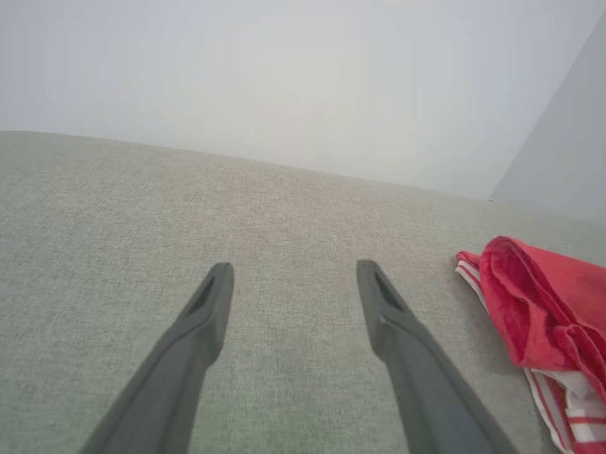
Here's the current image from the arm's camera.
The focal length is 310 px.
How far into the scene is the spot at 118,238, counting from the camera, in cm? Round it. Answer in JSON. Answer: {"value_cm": 22}
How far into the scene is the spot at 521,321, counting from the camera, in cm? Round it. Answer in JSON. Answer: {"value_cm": 19}
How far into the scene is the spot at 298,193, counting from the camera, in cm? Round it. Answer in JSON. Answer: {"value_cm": 33}
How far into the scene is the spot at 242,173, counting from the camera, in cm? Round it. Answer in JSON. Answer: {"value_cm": 35}
